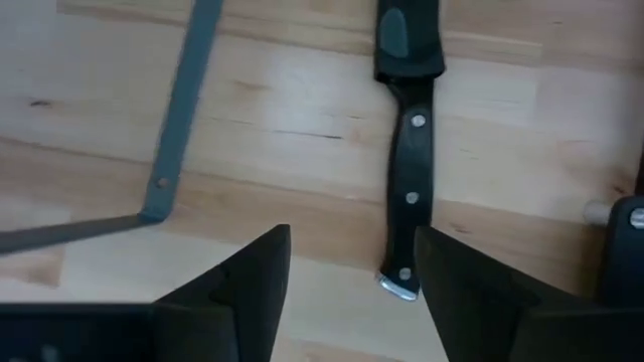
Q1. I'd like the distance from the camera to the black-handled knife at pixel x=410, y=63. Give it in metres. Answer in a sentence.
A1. The distance between the lens and the black-handled knife at pixel x=410, y=63 is 0.158m.

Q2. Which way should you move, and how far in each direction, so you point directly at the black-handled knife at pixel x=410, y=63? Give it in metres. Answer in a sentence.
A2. To face the black-handled knife at pixel x=410, y=63 head-on, the hand should translate 0.031m right and 0.054m up.

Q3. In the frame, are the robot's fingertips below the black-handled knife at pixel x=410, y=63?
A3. Yes.

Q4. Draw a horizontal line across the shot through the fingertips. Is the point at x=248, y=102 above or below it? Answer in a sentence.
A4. In the shot, the point at x=248, y=102 is above the fingertips.

